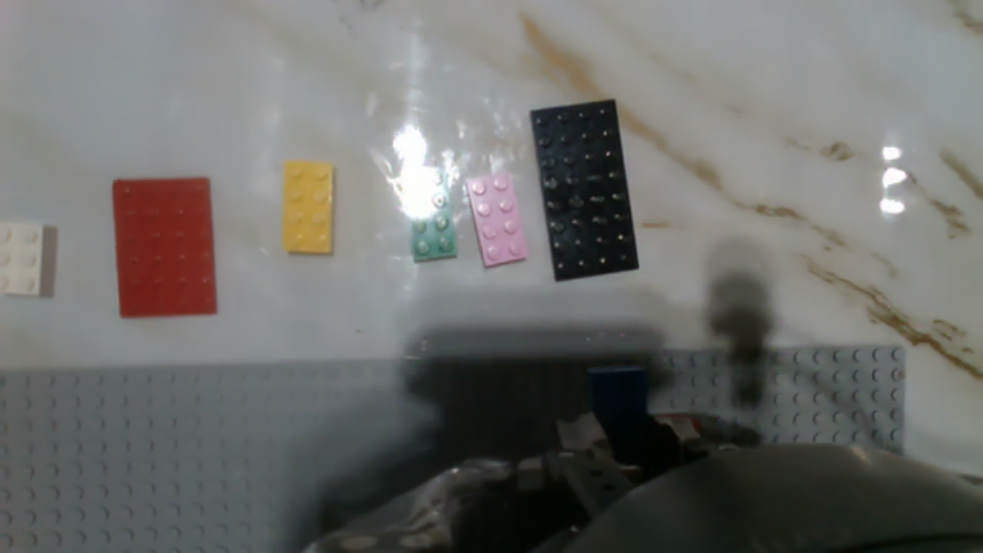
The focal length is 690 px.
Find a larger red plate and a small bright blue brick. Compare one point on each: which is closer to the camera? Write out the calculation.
Larger red plate: at (165, 246), depth ≈ 24.3 cm
Small bright blue brick: at (616, 395), depth ≈ 19.6 cm
Depths: 19.6 < 24.3
Answer: small bright blue brick
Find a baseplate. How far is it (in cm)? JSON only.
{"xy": [152, 446], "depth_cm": 24.4}
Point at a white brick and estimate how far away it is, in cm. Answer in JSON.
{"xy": [23, 258], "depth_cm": 23.4}
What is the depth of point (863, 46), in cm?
26.8
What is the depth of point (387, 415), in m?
0.253
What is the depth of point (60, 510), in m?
0.242
